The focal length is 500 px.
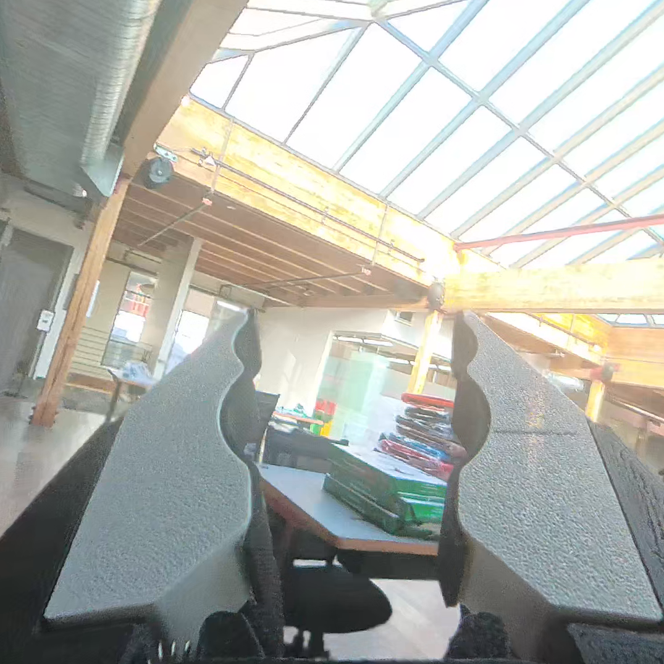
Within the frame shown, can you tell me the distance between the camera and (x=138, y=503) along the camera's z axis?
0.077 metres

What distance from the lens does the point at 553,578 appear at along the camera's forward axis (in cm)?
6.2

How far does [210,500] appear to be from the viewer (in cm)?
7.6

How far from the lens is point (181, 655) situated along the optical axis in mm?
67

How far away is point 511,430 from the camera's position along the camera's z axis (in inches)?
3.44

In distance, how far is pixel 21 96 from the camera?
3592 millimetres

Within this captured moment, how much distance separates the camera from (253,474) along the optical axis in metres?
0.081
